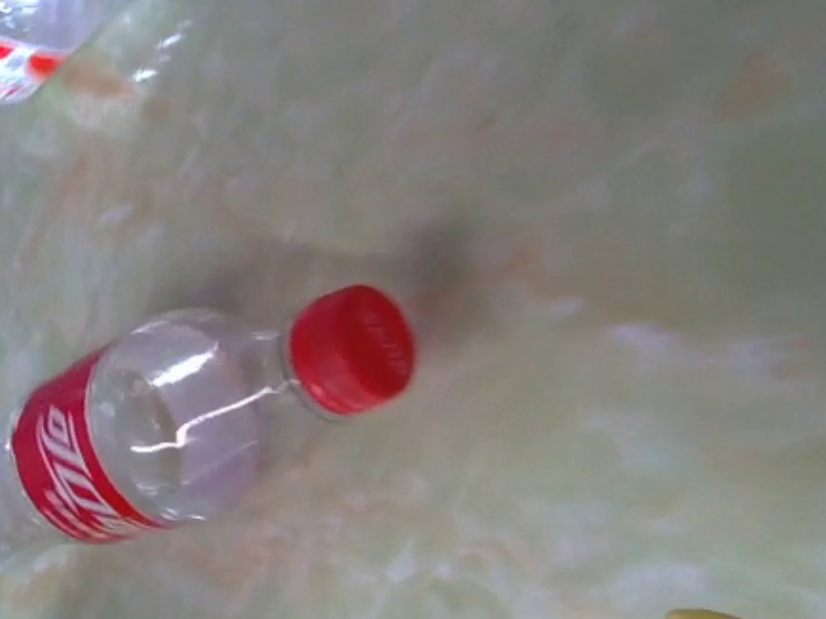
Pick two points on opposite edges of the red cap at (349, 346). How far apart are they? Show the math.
Physical size ≈ 2.8 cm
Endpoints: (324, 295), (379, 404)
Apparent size = sqrt((379 - 324)^2 + (404 - 295)^2) = 122 px
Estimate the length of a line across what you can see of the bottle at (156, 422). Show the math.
Physical size ≈ 5.5 cm
Endpoints: (114, 343), (208, 519)
Apparent size = sqrt((208 - 114)^2 + (519 - 343)^2) = 200 px
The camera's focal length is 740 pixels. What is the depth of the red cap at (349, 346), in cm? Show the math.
Distance from the camera = focal length * physical size / apparent size = 740 * 2.8 / 122 = 17.0 cm
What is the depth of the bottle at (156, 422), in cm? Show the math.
Distance from the camera = focal length * physical size / apparent size = 740 * 5.5 / 200 = 20.4 cm
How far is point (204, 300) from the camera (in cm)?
27.1
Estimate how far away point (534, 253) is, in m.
0.186
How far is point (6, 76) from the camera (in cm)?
32.2
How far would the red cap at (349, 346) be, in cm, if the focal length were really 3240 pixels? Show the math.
Distance from the camera = focal length * physical size / apparent size = 3240 * 2.8 / 122 = 74.4 cm
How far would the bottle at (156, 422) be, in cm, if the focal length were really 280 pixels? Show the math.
Distance from the camera = focal length * physical size / apparent size = 280 * 5.5 / 200 = 7.7 cm
